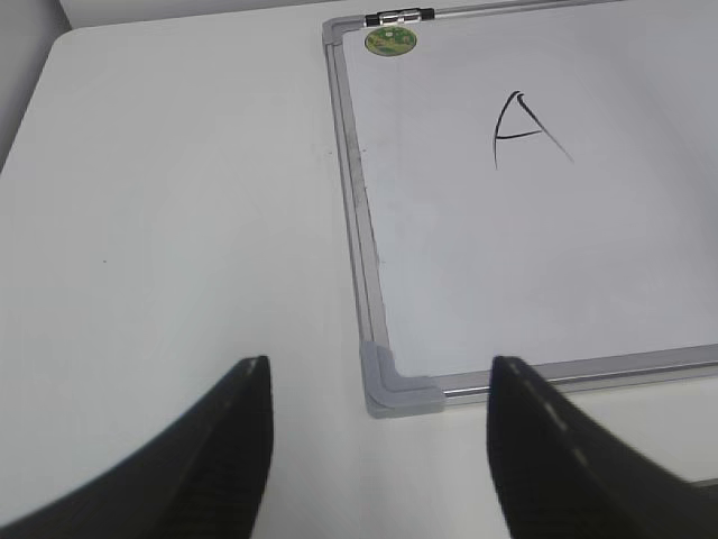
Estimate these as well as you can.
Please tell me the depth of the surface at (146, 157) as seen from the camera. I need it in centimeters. About 50.6 cm
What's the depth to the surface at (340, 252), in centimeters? About 42.8 cm
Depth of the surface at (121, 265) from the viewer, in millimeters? About 430 mm
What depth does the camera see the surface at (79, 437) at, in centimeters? About 34.8 cm
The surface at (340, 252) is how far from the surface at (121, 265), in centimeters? About 17.0 cm
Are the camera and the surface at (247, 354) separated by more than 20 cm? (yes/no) Yes
